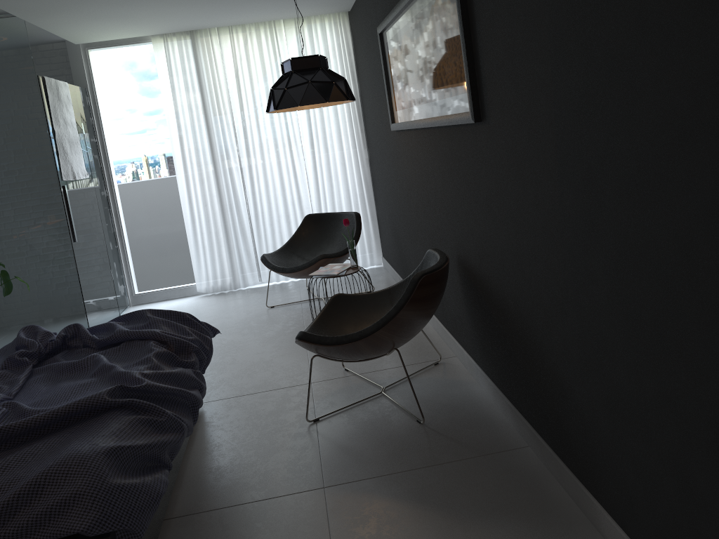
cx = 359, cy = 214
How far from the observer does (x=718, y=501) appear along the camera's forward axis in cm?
135

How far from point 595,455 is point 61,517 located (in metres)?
1.60

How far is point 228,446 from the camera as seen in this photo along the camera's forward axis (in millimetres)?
2906

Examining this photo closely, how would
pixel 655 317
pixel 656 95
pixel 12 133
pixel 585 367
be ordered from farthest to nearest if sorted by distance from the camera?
pixel 12 133 > pixel 585 367 > pixel 655 317 > pixel 656 95

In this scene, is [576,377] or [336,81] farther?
[336,81]

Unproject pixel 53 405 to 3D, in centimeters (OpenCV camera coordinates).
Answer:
(-115, 72, 233)

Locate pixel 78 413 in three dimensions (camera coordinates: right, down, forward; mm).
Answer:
(-974, 692, 2149)

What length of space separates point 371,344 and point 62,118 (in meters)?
3.47

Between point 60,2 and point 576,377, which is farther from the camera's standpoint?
point 60,2

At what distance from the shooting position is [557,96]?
1.82 meters

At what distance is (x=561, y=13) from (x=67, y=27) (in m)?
4.32

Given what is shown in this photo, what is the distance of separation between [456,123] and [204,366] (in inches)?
63.3

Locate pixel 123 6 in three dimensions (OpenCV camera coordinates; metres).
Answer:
(-1.69, -1.49, 4.46)

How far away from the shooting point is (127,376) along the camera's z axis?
2361 mm

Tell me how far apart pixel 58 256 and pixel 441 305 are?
9.69ft

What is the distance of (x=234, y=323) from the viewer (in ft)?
16.1

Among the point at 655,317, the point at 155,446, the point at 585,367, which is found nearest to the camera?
the point at 655,317

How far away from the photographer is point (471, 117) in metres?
2.54

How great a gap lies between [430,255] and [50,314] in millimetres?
3168

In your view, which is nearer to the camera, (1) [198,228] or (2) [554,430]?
(2) [554,430]

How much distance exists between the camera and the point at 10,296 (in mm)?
4725

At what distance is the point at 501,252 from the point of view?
2.54m

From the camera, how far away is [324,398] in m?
3.28
